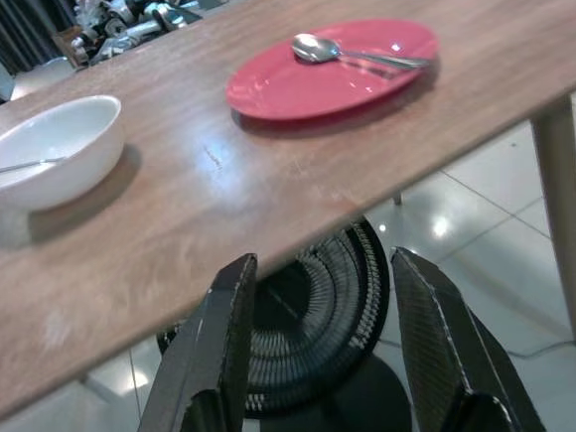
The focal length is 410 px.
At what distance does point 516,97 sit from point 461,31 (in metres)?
0.151

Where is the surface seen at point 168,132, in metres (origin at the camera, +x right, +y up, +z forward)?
(-0.127, 0.089, 0.429)

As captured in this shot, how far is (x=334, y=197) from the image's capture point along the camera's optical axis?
0.884 feet

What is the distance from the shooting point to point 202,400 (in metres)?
0.065

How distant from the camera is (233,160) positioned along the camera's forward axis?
0.346m

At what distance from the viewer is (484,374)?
6.7cm

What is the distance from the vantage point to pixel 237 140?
37.0 cm

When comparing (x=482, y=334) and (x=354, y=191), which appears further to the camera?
(x=354, y=191)

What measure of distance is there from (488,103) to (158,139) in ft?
1.017

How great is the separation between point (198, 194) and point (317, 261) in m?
0.280

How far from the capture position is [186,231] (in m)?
0.292

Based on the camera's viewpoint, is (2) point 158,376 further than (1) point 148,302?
No

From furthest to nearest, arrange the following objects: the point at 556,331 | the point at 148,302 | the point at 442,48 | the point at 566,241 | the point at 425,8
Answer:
the point at 556,331, the point at 566,241, the point at 425,8, the point at 442,48, the point at 148,302

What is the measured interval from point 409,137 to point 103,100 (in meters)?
0.294

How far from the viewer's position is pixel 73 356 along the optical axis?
0.233m

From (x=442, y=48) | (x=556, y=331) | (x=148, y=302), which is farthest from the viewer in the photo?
(x=556, y=331)

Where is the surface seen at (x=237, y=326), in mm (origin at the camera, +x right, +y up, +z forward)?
(-10, -22, 80)

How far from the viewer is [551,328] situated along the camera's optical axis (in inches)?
33.27

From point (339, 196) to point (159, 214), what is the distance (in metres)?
0.144

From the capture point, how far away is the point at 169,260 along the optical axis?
0.273 meters

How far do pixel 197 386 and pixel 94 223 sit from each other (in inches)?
11.96

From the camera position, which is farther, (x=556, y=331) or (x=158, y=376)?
(x=556, y=331)

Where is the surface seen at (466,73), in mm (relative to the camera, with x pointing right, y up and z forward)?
(148, 118, 332)
